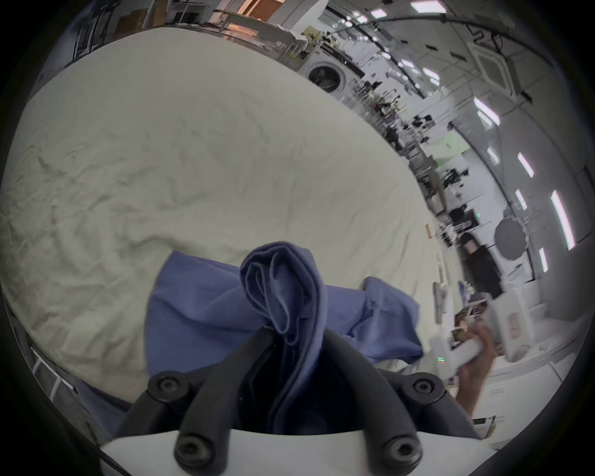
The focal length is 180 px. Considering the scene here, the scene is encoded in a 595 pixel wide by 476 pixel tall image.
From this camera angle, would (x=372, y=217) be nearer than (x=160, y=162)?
No

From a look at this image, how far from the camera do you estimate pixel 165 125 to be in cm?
16.3

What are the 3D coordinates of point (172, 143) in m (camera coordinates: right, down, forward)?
(-0.160, -0.122, 0.165)

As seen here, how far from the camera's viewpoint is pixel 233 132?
9.01 inches

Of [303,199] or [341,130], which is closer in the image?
[303,199]

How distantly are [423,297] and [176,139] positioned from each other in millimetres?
693

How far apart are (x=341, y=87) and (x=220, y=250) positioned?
2.119m

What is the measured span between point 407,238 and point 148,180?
603 millimetres

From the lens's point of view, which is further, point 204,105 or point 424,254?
point 424,254

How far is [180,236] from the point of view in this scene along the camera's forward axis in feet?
0.484

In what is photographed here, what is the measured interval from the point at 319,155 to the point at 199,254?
0.986ft

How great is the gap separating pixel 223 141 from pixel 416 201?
0.861m

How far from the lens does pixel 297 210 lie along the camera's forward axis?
0.816 ft

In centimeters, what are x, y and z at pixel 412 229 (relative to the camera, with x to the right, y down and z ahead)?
(39.9, -3.2, 53.0)

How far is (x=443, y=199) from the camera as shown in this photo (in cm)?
194.5

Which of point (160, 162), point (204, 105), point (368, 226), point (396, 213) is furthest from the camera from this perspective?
point (396, 213)

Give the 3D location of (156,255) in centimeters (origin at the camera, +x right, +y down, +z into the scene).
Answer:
(-13.3, 1.6, 12.9)

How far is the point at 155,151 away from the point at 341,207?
308 millimetres

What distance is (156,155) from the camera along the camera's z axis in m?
0.149

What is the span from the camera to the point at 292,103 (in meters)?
0.383

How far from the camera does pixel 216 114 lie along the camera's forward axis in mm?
221

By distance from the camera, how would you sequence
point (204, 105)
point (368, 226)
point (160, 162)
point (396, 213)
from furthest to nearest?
point (396, 213) → point (368, 226) → point (204, 105) → point (160, 162)

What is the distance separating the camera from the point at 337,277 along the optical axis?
0.816 feet
